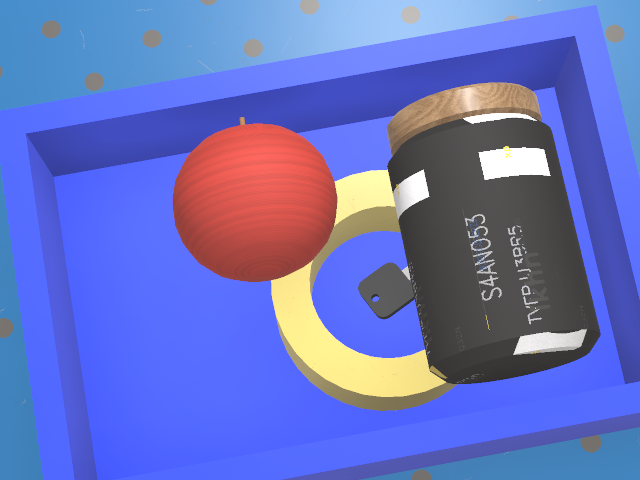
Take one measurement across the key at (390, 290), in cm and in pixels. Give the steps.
Real span ≈ 2.4 cm
Opposite edges: (376, 270), (403, 307)
Span in pixels = √((403 − 376)² + (307 − 270)²) = 46 px
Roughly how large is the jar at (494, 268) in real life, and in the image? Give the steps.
Real span ≈ 13.6 cm
Opposite edges: (452, 89), (520, 375)
Span in pixels = √((520 − 452)² + (375 − 89)²) = 294 px
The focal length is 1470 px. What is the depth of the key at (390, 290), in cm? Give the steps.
Depth = focal length × real span / span in pixels = 1470 × 2.4 / 46 = 76.7 cm
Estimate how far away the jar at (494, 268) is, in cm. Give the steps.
Depth = focal length × real span / span in pixels = 1470 × 13.6 / 294 = 68.0 cm
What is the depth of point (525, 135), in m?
0.657
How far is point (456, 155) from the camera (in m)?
0.651
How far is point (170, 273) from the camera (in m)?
0.768
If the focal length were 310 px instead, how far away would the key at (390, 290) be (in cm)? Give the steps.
Depth = focal length × real span / span in pixels = 310 × 2.4 / 46 = 16.2 cm
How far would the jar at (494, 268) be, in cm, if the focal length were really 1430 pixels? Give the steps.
Depth = focal length × real span / span in pixels = 1430 × 13.6 / 294 = 66.1 cm
